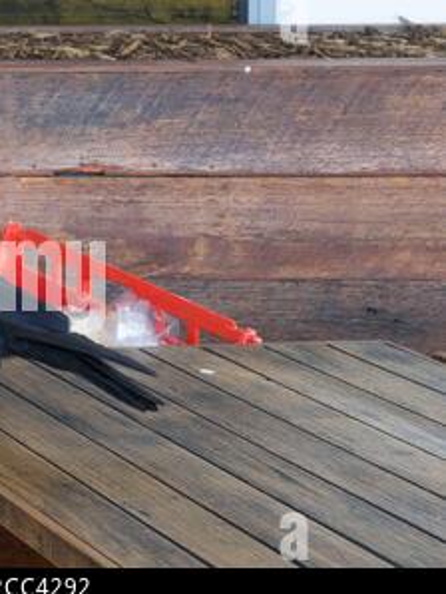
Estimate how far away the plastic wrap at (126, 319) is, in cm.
473.4
